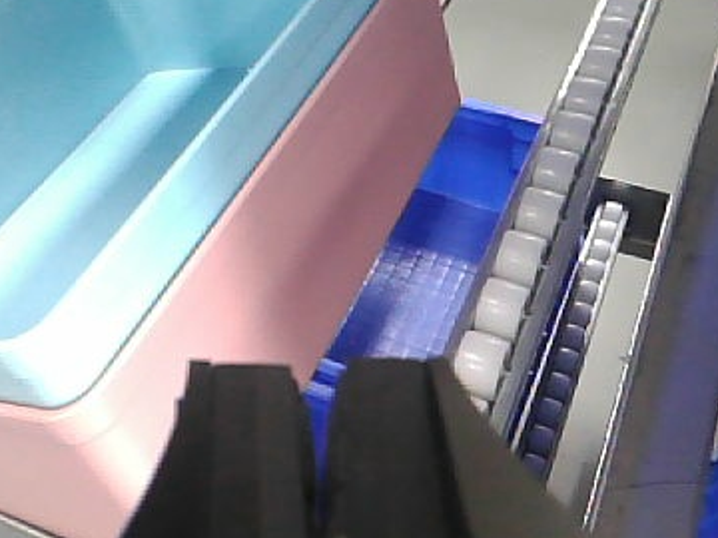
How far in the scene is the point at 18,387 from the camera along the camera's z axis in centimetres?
30.6

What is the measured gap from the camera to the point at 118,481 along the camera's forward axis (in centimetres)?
34.6

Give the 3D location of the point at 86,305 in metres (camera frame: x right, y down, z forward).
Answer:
(-0.087, 0.012, 0.317)

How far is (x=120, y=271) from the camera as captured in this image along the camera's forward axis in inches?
12.97

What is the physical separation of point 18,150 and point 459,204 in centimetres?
77.1

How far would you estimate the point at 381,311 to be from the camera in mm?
1087

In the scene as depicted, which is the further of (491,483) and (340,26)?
(340,26)

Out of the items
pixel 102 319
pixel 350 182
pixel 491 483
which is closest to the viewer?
pixel 491 483

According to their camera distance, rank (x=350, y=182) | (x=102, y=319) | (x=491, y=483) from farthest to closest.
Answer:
(x=350, y=182)
(x=102, y=319)
(x=491, y=483)

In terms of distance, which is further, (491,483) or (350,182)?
(350,182)

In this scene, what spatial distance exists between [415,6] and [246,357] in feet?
0.68

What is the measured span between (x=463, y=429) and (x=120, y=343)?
0.25 meters

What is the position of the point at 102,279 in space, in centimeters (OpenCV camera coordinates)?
(-8.3, 0.4, 32.2)

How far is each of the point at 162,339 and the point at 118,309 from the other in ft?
0.09

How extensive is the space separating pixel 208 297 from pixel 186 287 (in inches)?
0.64

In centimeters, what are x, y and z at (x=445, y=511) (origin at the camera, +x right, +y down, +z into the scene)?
(0.8, 2.2, 9.4)

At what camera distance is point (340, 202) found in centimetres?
45.9

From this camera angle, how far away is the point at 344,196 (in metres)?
0.46

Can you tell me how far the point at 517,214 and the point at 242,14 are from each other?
19.7 cm

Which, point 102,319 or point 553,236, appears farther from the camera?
point 553,236

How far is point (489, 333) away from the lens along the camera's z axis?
0.51 meters

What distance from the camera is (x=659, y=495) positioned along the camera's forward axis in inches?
15.68

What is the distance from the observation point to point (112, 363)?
1.094ft
